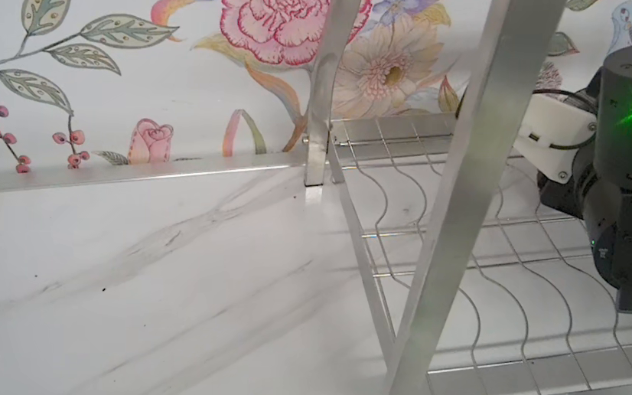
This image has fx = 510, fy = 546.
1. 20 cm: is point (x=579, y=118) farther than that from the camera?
yep
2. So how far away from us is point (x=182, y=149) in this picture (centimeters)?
From where the picture was taken, point (x=182, y=149) is about 59.1 cm away.
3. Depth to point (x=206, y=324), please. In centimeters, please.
The depth of point (x=206, y=324) is 43.6 cm.
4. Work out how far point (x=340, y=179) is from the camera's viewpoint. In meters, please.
Point (x=340, y=179) is at a depth of 0.522 m.
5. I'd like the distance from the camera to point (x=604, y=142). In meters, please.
The camera sees point (x=604, y=142) at a depth of 0.287 m.
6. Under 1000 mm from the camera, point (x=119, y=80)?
yep
